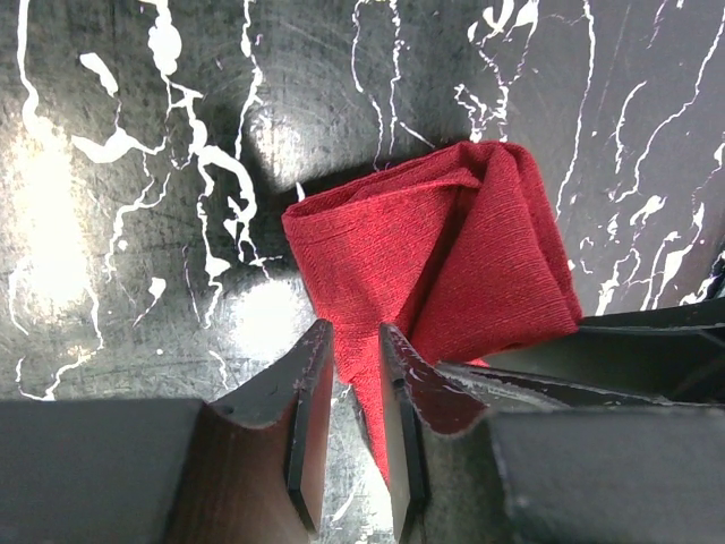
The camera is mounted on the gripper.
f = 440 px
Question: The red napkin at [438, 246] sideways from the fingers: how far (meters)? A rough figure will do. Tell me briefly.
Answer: From here, 0.03 meters right.

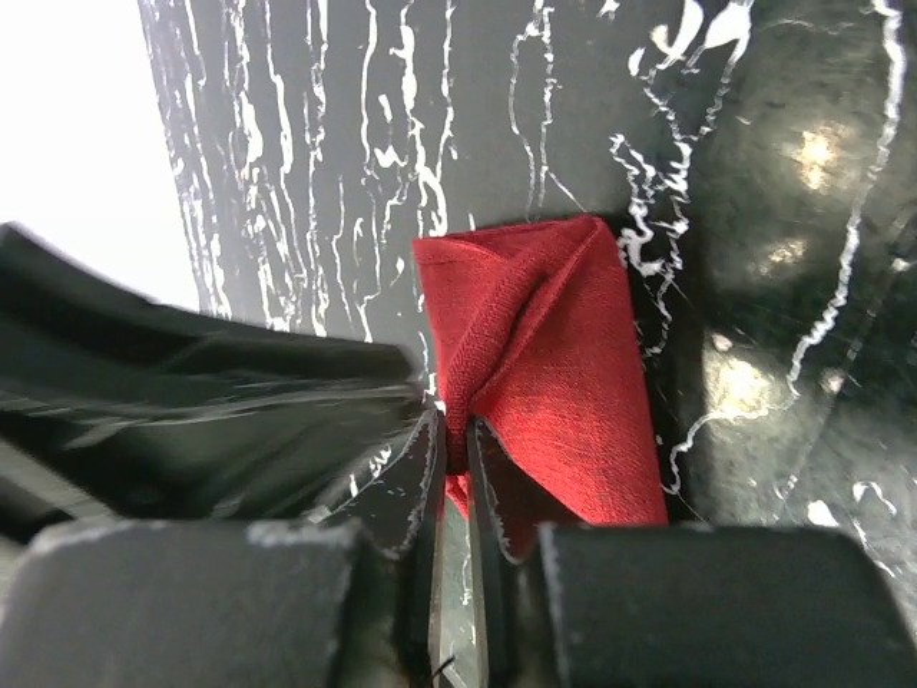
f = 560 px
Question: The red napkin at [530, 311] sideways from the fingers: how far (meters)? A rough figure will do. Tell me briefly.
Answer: From here, 0.02 meters right.

